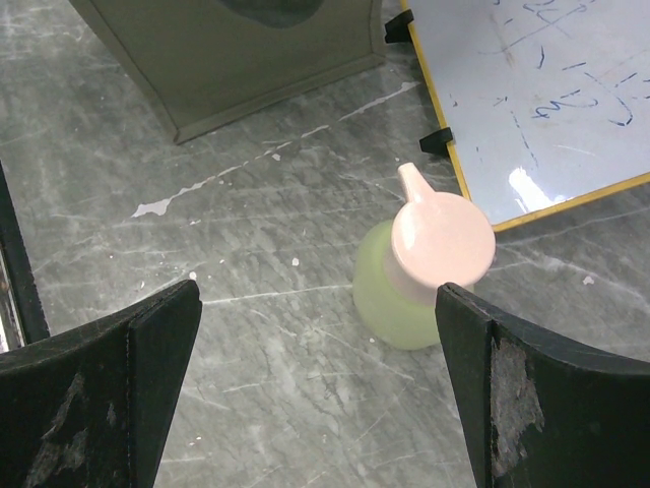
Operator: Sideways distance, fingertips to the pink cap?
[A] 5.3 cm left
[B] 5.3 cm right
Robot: [B] 5.3 cm right
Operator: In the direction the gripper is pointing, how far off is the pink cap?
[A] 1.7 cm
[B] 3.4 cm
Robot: [B] 3.4 cm
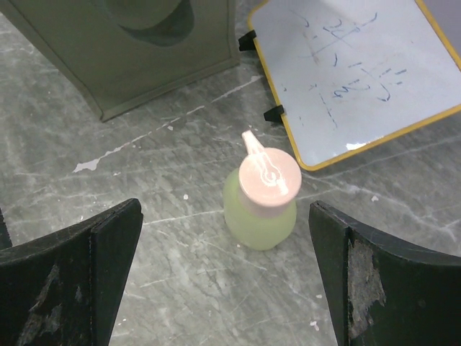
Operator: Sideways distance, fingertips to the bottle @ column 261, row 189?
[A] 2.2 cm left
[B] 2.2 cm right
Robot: [B] 2.2 cm right
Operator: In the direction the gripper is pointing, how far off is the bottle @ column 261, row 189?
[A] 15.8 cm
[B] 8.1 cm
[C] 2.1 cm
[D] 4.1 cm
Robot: [D] 4.1 cm
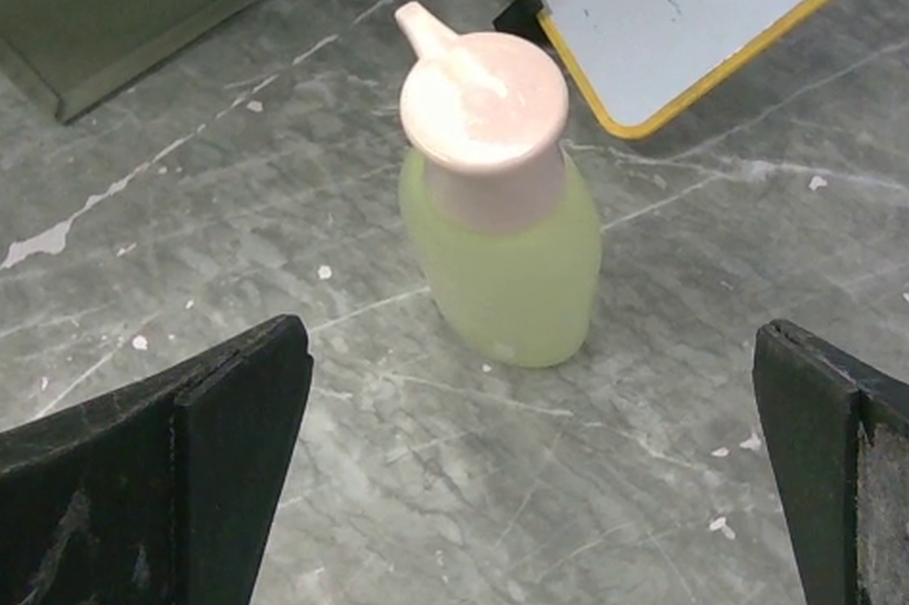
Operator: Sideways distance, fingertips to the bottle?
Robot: 1.6 cm left
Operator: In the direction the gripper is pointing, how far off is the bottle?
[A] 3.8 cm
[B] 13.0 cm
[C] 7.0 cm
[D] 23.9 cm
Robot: [C] 7.0 cm
